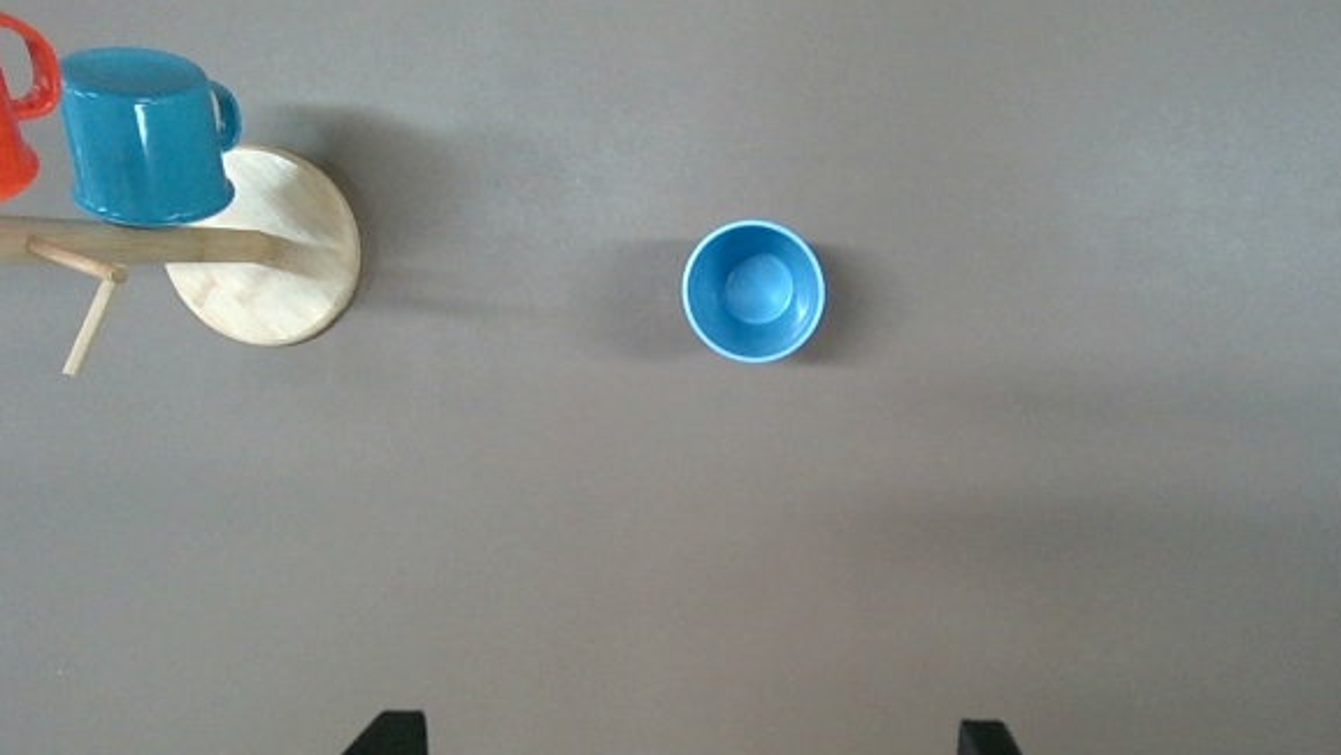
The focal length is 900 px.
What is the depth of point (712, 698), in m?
0.653
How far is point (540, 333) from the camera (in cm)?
60.9
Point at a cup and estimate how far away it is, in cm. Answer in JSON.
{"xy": [152, 128], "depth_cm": 44.5}
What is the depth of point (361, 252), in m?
0.602
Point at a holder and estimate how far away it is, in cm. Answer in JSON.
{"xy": [266, 270], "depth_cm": 59.8}
